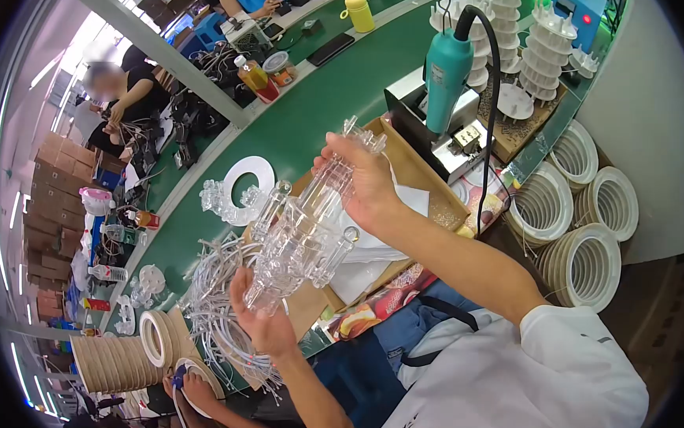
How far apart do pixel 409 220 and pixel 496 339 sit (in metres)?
0.30

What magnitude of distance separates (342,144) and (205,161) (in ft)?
2.08

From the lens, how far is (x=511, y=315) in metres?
0.24

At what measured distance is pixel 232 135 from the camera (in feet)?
2.25

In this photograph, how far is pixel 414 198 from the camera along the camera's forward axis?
0.45m

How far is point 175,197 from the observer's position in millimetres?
712

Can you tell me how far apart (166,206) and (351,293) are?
0.74 m

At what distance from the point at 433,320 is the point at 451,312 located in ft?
0.34

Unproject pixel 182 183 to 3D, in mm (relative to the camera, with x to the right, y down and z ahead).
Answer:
(-560, -101, 714)

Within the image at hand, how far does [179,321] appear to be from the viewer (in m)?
0.61

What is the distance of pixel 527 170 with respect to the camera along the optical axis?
41.3 centimetres

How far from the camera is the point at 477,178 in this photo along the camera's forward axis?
0.44 meters

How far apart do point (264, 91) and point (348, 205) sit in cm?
54.6

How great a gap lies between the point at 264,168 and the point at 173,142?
0.62 metres

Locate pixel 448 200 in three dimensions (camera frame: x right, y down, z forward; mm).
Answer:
(204, -25, 433)

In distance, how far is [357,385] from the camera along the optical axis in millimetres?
912

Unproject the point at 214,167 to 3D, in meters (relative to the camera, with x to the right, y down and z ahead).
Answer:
(-0.411, -0.147, 0.695)

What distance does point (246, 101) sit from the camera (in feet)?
2.29
